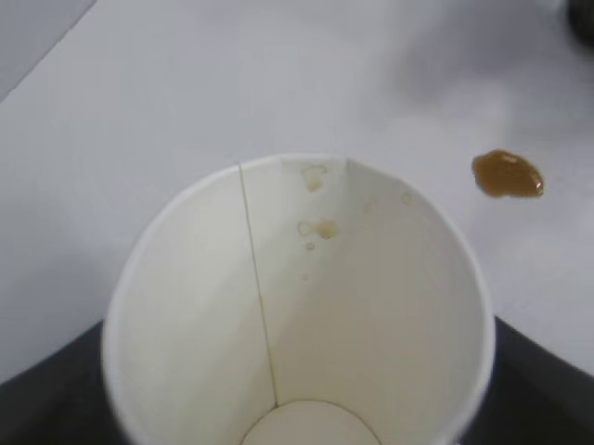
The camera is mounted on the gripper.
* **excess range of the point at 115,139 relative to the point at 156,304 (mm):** 196
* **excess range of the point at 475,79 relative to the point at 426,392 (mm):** 185
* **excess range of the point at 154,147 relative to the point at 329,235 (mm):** 159
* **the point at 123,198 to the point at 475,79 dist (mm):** 232
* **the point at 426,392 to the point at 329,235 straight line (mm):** 50
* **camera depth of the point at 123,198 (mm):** 298
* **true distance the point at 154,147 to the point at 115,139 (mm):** 25
